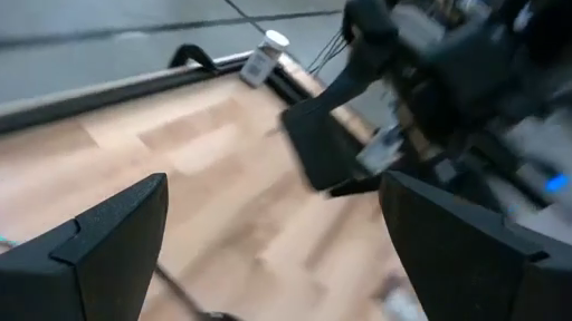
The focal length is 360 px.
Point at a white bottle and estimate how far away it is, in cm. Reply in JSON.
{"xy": [263, 60], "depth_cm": 67.4}
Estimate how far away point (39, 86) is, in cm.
159.0
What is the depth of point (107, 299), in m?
0.070
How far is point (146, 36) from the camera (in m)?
2.284
